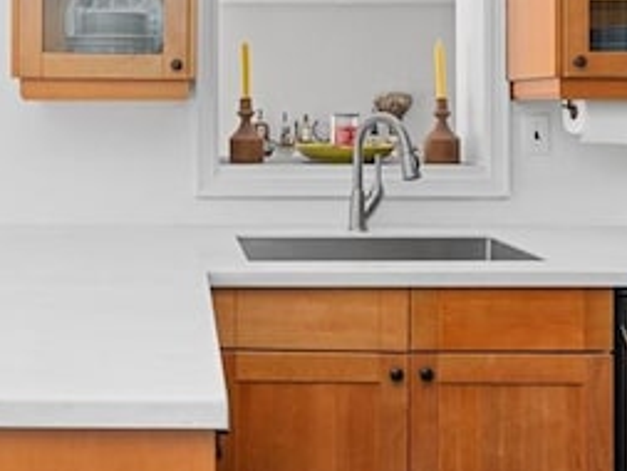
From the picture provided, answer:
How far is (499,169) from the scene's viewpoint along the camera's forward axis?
2.97 metres

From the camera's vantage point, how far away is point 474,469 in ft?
7.58

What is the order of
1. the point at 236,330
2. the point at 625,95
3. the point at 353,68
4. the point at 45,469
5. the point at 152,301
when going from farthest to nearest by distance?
the point at 353,68
the point at 625,95
the point at 236,330
the point at 152,301
the point at 45,469

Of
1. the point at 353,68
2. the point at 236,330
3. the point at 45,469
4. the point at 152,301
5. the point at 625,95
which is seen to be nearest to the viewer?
the point at 45,469

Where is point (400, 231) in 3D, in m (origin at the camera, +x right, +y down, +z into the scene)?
(0.23, -0.01, 2.93)

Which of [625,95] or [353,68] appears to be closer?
[625,95]

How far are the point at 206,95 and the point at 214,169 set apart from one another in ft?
0.69

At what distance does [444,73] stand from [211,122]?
75cm

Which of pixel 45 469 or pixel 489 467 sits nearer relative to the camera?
pixel 45 469

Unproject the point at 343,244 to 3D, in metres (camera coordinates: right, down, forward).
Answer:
(0.07, 0.02, 2.80)

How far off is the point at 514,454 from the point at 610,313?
359 mm

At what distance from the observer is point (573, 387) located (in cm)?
231

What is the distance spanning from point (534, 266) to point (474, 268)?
126 mm

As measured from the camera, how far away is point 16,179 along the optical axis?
2837 millimetres

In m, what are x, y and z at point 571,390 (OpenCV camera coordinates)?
(0.53, 0.32, 2.31)

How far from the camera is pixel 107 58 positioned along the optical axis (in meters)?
2.51

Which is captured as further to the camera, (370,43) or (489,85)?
(370,43)

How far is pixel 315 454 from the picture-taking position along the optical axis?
2267 millimetres

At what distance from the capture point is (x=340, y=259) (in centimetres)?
283

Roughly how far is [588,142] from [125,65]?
4.20 feet

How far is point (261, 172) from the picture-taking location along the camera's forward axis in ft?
9.55

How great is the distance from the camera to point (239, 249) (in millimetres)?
2511

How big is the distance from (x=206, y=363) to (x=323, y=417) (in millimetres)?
961
